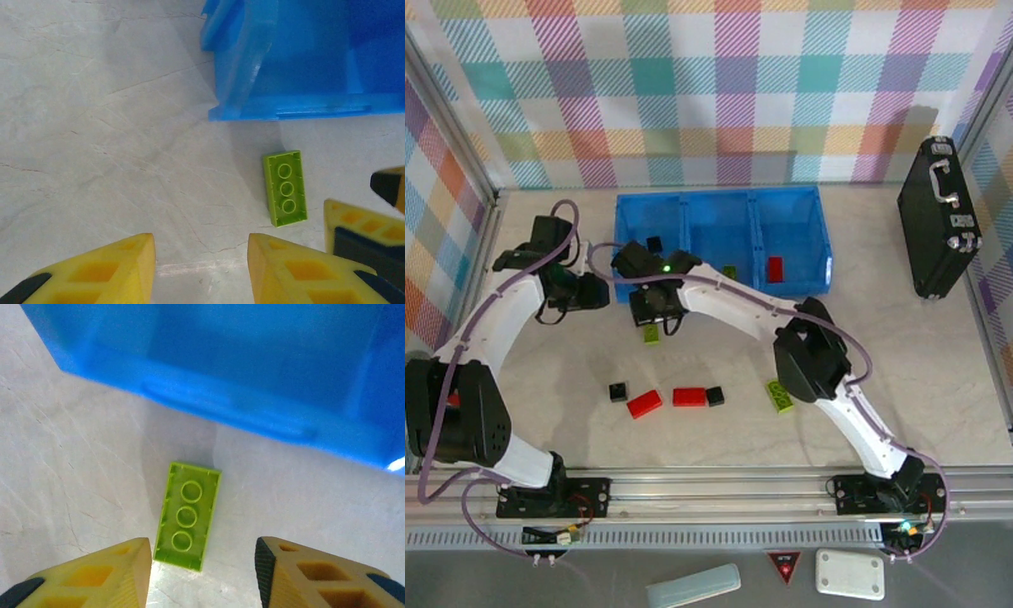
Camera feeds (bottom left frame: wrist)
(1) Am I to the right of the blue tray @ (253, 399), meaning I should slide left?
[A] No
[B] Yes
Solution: A
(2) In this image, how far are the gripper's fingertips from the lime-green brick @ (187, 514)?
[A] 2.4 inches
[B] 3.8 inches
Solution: A
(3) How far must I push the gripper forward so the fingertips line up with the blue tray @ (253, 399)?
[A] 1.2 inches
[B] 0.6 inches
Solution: A
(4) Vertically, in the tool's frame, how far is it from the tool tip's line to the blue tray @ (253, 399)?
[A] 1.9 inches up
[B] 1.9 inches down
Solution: A
